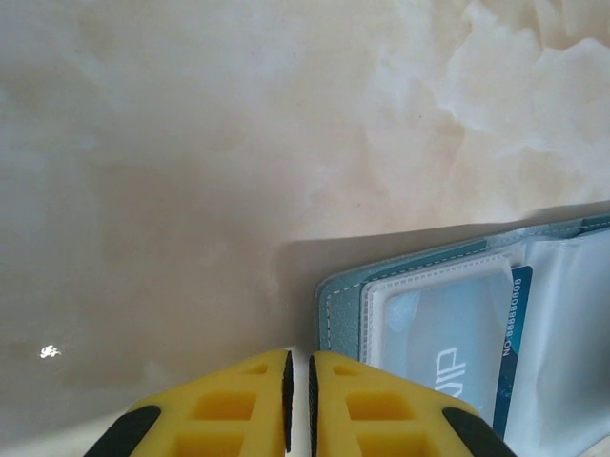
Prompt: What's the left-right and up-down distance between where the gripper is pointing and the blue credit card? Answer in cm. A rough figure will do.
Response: Move the gripper 7 cm to the right and 1 cm up.

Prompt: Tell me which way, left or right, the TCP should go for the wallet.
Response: Right, that's it.

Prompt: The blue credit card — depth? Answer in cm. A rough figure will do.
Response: Approximately 11 cm.

